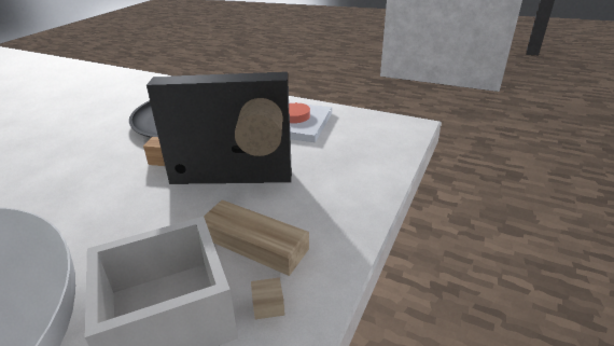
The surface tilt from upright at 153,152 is 2°.
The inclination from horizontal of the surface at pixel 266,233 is 0°.
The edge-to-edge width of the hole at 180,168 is 1 centimeter.
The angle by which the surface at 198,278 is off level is 0°.
